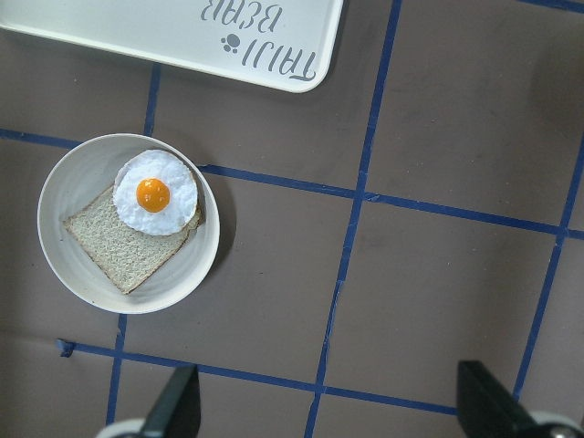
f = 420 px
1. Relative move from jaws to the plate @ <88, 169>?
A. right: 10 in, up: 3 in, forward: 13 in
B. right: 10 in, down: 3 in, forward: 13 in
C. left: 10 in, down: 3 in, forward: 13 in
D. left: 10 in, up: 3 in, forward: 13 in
D
